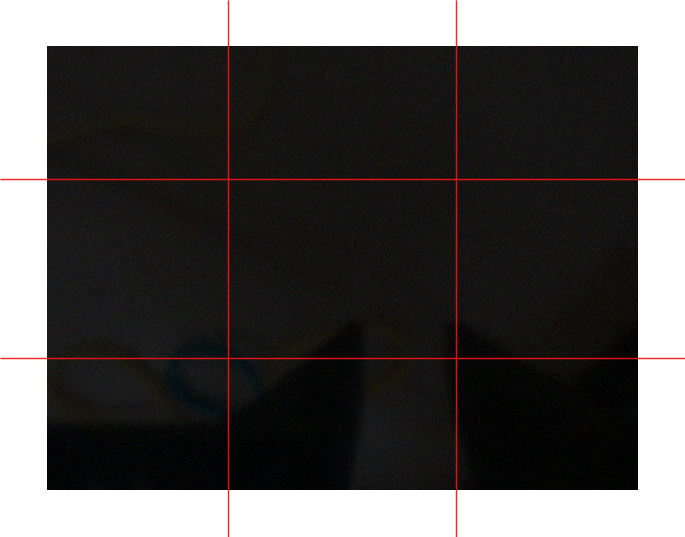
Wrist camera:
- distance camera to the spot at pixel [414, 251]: 11 cm
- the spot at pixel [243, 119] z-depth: 9 cm
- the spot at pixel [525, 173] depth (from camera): 11 cm
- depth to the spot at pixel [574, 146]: 10 cm
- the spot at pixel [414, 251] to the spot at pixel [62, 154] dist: 9 cm
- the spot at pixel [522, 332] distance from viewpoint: 13 cm
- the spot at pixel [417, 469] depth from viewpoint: 16 cm
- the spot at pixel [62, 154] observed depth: 10 cm
